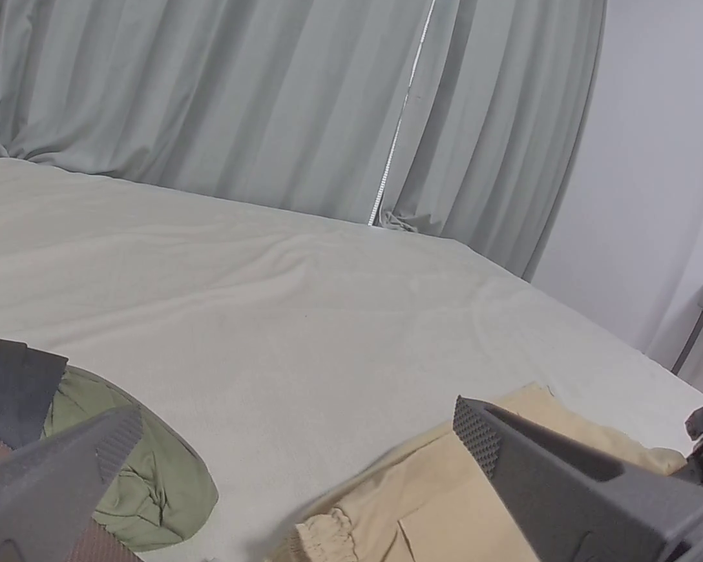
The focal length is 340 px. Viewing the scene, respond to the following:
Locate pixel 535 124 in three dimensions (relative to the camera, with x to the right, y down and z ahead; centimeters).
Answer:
(103.8, -81.5, 162.8)

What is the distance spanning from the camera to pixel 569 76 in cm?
160.4

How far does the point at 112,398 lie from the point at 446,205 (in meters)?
1.590

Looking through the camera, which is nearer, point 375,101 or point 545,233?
point 375,101

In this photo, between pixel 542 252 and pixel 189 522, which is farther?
pixel 542 252

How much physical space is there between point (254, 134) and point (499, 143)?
3.989ft

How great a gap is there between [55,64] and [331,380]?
1.086m

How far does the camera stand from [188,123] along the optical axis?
91.1 cm

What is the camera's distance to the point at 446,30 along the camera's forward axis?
112.4 cm

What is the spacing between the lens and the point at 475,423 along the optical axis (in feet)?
0.313

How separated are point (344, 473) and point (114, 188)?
0.887 m

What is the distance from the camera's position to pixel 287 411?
1.068 feet

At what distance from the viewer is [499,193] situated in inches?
67.05

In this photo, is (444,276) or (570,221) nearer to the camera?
(444,276)

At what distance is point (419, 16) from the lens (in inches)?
42.16

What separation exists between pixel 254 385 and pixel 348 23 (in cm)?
118.9

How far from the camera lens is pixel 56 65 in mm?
590

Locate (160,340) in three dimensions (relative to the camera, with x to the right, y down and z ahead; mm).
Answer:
(-210, 72, 336)

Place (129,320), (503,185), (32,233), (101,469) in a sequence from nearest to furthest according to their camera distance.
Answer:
(101,469)
(129,320)
(32,233)
(503,185)

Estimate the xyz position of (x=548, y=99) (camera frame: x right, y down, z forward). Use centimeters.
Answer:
(112.5, -95.0, 157.8)

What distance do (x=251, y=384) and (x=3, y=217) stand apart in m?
0.533

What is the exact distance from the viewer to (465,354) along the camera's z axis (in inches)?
22.51

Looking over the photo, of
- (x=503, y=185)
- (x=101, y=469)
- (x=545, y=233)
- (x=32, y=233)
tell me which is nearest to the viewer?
(x=101, y=469)
